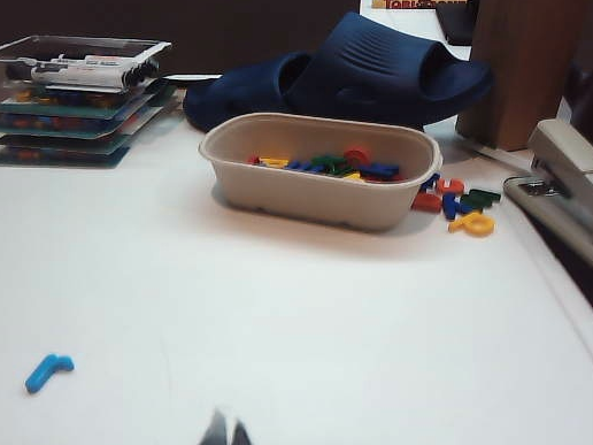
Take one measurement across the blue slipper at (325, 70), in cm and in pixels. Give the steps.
Actual size ≈ 26.2 cm
Edges: (230, 71), (488, 69)
Apparent size = √((488 - 230)² + (71 - 69)²) = 258 px
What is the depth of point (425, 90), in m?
0.47
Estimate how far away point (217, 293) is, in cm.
34.5
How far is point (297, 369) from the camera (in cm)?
28.8
